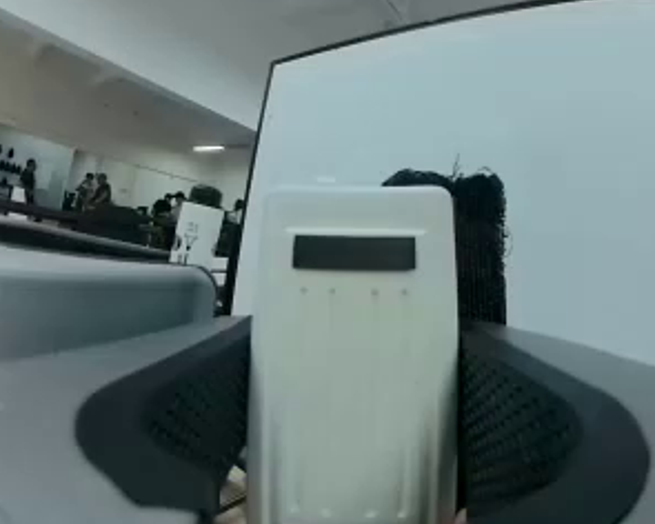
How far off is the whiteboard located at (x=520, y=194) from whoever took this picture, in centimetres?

approximately 63.6cm

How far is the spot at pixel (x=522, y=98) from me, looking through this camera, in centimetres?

approximately 61.1cm

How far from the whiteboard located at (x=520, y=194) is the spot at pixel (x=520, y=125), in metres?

approximately 0.156m

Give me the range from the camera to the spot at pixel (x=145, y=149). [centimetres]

approximately 601.1cm

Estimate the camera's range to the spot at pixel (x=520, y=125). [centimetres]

approximately 62.1cm

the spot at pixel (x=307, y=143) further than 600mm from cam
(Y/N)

Y

